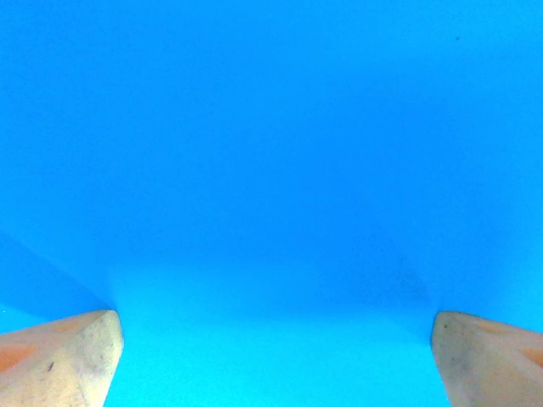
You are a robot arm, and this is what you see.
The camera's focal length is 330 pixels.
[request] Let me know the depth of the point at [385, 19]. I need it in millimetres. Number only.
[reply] 67
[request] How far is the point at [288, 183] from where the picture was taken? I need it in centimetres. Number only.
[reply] 7.9
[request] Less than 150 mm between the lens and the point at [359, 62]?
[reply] Yes
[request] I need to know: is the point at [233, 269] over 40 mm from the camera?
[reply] Yes
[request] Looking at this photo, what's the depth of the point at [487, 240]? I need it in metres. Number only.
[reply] 0.083
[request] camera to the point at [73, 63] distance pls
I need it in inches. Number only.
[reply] 2.8
